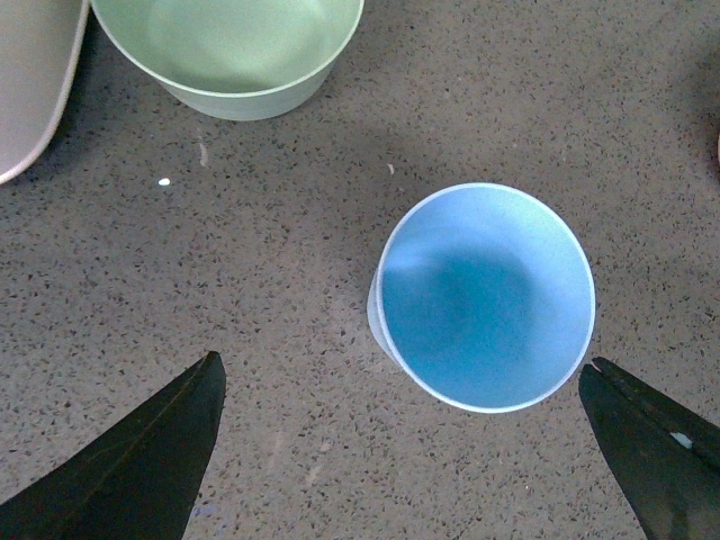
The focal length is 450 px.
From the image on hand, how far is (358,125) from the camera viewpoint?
241 millimetres

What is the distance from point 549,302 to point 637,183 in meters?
0.15

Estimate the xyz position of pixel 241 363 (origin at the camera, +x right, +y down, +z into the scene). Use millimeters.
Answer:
(-55, 41, 210)

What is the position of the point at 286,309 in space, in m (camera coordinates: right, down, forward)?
(-0.036, 0.016, 0.218)

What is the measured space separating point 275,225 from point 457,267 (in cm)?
9.4

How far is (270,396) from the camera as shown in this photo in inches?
8.26

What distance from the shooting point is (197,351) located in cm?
20.8

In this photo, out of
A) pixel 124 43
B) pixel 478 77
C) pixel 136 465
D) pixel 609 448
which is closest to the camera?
pixel 136 465

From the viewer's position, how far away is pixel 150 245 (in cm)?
21.2

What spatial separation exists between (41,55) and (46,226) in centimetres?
7.3

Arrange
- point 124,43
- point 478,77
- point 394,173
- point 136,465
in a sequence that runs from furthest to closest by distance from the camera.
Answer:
1. point 478,77
2. point 394,173
3. point 124,43
4. point 136,465

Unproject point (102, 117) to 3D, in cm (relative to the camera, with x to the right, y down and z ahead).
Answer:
(-12.6, -7.8, 21.8)

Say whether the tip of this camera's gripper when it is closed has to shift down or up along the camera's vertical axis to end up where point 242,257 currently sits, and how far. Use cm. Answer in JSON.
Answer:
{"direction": "up", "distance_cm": 3.1}

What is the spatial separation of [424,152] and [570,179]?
0.09m

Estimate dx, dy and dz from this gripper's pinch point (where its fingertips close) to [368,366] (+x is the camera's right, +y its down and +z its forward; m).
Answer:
(-0.005, 0.023, 0.118)

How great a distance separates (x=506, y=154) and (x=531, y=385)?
0.493ft

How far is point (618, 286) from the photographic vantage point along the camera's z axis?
0.826 feet

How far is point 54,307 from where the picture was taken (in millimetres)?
201

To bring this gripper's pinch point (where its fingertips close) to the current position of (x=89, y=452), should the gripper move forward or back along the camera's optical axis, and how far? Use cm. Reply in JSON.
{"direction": "back", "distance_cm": 3.4}

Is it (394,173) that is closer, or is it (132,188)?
(132,188)

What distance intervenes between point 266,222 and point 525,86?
174 mm

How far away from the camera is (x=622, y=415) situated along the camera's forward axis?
87 millimetres

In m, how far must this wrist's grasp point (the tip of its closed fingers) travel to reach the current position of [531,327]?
0.09

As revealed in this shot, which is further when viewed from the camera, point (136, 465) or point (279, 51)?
point (279, 51)

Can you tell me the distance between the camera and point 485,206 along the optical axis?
0.17m

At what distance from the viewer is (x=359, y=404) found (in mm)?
216

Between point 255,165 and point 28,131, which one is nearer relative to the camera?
point 28,131
